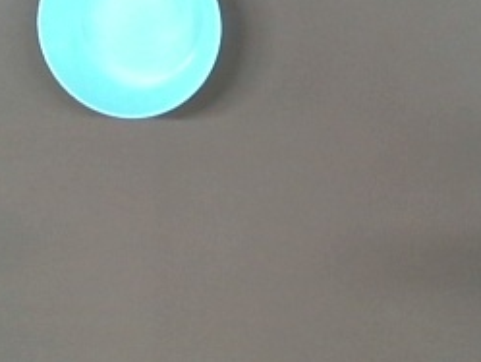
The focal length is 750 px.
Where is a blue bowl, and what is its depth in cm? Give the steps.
Location: (130, 20)
Edges: (37, 25), (221, 25)
Size in the image = 221 - 37 = 184 px
Physical size ≈ 12.2 cm
Depth = focal length × physical size / size in the image = 750 × 12.2 / 184 = 49.7 cm
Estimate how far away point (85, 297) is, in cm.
57.6
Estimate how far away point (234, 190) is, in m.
0.55
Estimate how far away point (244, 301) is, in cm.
56.6
